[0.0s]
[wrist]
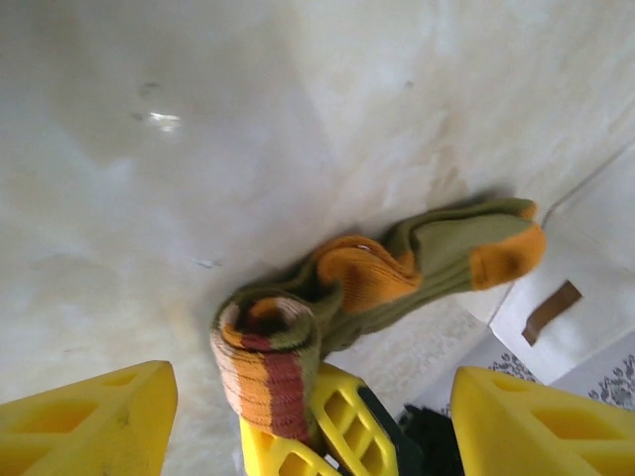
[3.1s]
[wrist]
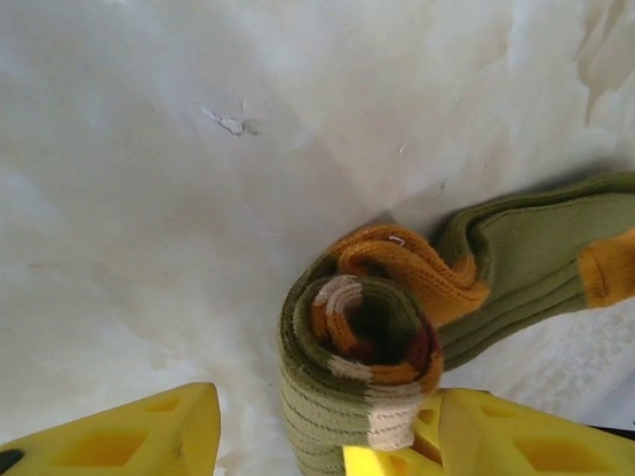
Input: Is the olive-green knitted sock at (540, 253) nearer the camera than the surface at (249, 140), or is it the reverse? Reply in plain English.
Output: The surface at (249, 140) is nearer.
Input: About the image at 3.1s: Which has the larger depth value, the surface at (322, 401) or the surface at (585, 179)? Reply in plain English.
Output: The farther one is the surface at (585, 179).
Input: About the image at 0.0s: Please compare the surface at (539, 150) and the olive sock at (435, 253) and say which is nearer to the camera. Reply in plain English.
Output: The olive sock at (435, 253) is nearer the lens.
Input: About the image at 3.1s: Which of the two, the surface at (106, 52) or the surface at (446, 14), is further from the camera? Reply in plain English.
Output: Looks like the surface at (446, 14).
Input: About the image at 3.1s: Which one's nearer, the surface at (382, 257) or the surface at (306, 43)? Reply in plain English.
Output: I'd say the surface at (306, 43).
